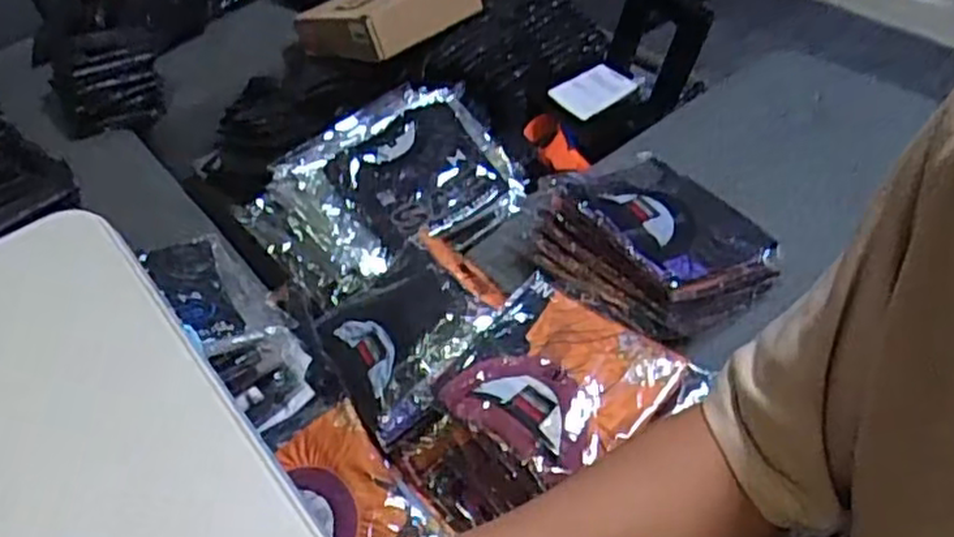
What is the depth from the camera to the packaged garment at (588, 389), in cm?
77.0
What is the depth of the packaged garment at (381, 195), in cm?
105.5
